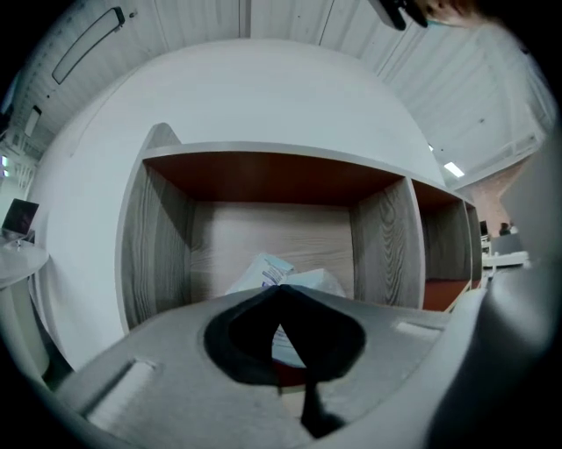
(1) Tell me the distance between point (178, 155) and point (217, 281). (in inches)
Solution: 6.8 inches
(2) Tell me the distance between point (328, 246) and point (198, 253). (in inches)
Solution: 8.2 inches
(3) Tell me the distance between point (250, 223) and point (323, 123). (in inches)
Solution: 10.8 inches
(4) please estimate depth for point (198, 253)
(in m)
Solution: 0.183 metres
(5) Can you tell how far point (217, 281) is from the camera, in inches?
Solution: 7.1 inches
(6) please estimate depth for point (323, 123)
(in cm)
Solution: 24.9 centimetres
